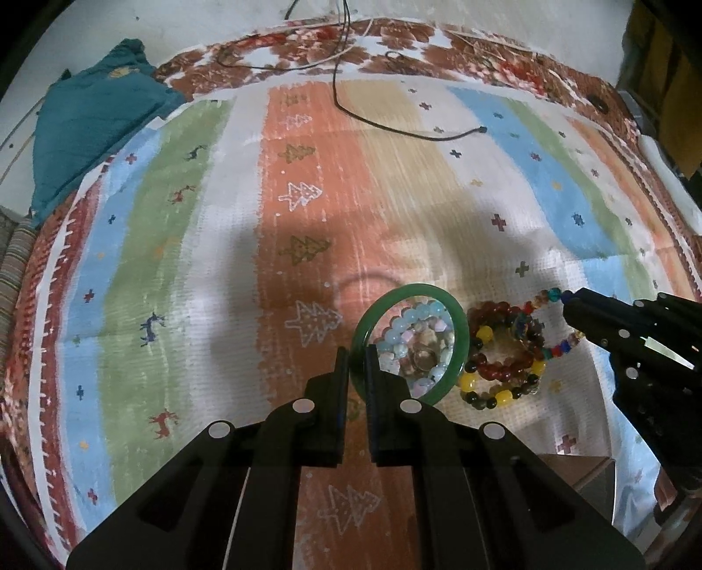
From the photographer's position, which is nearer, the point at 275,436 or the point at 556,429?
the point at 275,436

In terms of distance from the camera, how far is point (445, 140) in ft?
0.97

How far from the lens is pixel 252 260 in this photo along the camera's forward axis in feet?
0.69

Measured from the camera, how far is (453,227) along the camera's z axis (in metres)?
0.23

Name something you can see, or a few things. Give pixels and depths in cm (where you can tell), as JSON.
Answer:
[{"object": "green bangle", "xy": [456, 316]}, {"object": "cloth", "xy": [220, 263], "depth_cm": 20.8}, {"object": "pale blue bead bracelet", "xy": [410, 318]}]

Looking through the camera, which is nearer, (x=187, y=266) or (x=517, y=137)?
(x=187, y=266)

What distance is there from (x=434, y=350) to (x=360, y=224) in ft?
0.40

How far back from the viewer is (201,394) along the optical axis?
0.17 meters

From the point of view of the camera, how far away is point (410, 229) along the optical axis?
0.23 m

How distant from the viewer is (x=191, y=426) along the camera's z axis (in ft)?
0.51

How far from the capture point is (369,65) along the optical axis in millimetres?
401

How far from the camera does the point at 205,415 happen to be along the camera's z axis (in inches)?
6.25

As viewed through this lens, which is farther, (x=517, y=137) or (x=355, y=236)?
(x=517, y=137)

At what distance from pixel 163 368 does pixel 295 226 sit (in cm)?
16.8

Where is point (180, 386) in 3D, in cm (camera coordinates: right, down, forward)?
(-13.4, 7.4, 16.6)

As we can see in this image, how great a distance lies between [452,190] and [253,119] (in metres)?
0.28

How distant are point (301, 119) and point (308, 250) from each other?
0.21m

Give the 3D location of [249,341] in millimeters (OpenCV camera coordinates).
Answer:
(-77, 38, 184)
